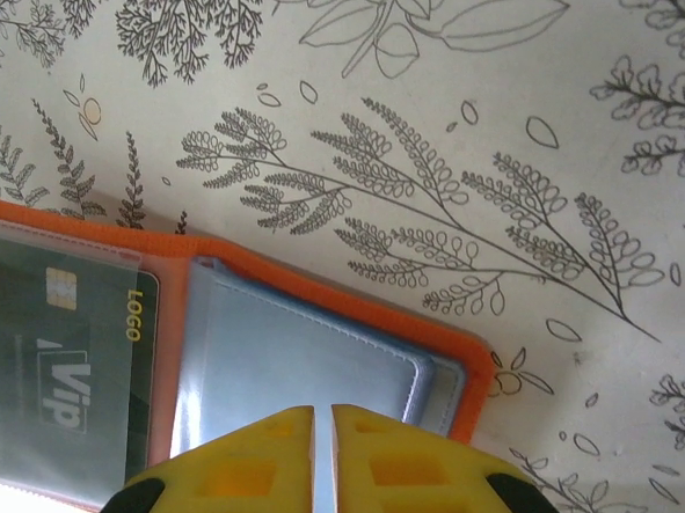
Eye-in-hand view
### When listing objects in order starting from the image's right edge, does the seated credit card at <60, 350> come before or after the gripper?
after

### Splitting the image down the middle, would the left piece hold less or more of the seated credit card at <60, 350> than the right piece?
more

